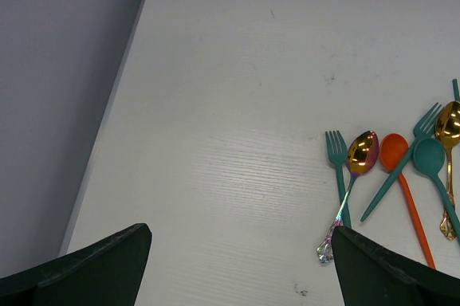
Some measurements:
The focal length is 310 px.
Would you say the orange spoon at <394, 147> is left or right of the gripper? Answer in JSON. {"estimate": "right"}
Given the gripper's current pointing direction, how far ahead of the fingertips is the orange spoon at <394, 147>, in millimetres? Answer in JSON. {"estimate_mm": 192}
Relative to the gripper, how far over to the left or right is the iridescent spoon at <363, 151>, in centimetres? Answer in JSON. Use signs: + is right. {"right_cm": 13.2}
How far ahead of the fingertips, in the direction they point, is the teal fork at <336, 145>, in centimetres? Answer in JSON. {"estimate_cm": 20.4}
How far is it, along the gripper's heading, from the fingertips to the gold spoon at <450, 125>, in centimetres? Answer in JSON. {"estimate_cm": 21.3}
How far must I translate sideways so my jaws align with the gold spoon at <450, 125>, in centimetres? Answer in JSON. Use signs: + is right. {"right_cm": 23.7}
